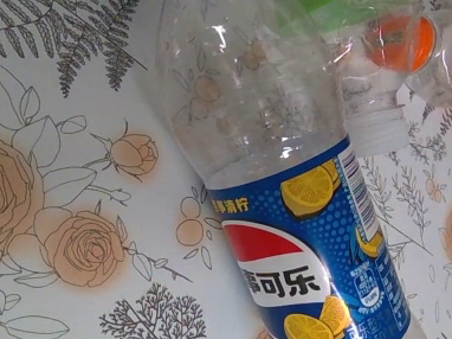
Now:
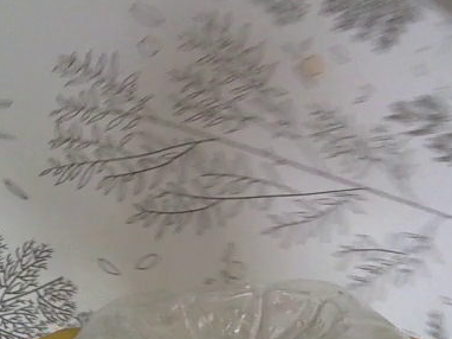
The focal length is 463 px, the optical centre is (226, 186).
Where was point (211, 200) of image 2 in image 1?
out of view
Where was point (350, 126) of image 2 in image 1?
out of view
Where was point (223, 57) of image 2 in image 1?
out of view
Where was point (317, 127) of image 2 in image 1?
out of view
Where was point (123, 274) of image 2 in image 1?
out of view
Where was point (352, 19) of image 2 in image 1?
out of view
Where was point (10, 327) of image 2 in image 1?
out of view
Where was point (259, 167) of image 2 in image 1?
out of view
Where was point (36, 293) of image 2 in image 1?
out of view
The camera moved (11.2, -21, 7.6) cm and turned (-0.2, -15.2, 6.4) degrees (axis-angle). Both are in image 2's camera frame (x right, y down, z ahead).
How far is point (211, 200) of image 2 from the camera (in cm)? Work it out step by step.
Same point in image 1: out of view, so can't triangulate
Estimated depth ≈ 15.9 cm
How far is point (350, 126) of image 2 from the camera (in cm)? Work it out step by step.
Same point in image 1: out of view, so can't triangulate
Estimated depth ≈ 18.2 cm
